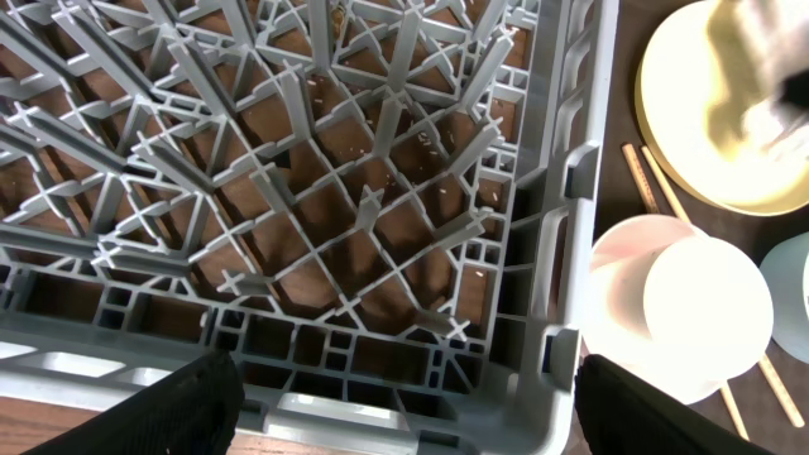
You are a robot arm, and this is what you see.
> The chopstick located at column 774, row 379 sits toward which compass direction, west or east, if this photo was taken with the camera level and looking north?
east
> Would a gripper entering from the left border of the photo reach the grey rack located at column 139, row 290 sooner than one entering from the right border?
yes
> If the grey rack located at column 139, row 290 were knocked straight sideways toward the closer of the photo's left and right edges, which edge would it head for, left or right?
left
